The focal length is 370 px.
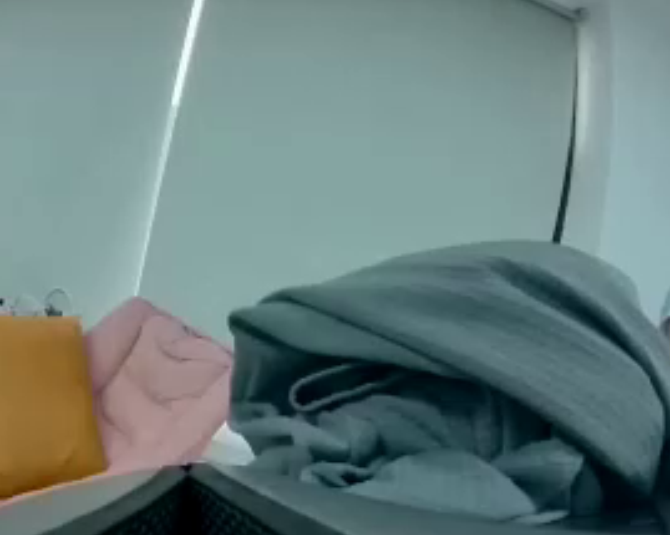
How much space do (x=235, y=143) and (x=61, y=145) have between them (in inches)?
31.93

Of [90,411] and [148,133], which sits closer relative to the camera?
[90,411]

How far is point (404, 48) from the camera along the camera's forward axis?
4.973 ft

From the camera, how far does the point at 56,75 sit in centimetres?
129.9

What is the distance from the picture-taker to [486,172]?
5.216ft

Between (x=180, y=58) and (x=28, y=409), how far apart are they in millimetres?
1499

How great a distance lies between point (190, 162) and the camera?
1384mm

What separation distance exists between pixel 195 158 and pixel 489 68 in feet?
4.205

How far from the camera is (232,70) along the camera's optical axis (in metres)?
1.401

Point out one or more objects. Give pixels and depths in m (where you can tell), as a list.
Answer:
- cloth (496, 344)
- chair (150, 372): 0.970 m
- cushion (23, 401): 0.663 m

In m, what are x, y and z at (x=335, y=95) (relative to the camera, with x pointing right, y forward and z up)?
(0.030, 1.473, 0.669)

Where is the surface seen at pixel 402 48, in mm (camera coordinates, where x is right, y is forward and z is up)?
(320, 1513, 875)

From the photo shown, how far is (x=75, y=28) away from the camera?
1.306 meters

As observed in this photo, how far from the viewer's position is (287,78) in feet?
4.724

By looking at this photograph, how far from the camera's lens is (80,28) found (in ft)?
4.306

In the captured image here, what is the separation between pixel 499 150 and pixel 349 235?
2.366 ft

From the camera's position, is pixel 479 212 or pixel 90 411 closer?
pixel 90 411
